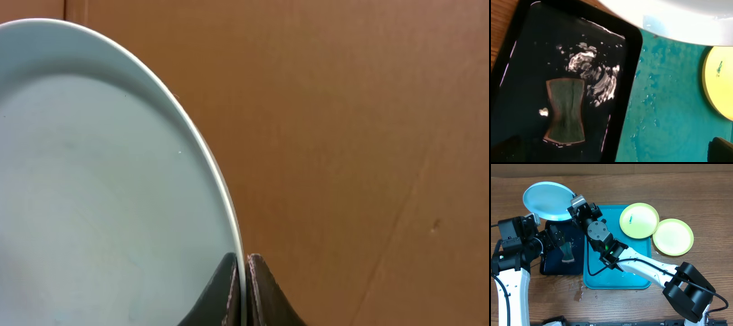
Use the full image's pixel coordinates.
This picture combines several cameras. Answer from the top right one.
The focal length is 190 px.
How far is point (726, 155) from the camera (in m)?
0.081
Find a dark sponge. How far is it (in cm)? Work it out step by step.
Pixel: (565, 111)
Edges: (564, 78), (564, 144)
Size in pixels = 144 - 78 = 66 px
True size ≈ 9.3 cm
Distance from the camera = focal length * true size / size in pixels = 190 * 9.3 / 66 = 26.8 cm
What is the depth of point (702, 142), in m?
0.381
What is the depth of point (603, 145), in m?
0.299
